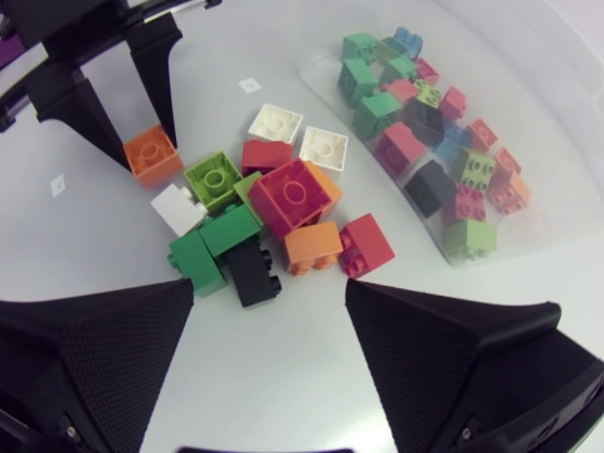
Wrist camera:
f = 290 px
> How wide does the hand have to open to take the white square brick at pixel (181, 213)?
approximately 2.2 cm
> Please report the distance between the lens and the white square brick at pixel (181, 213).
approximately 16.3 cm
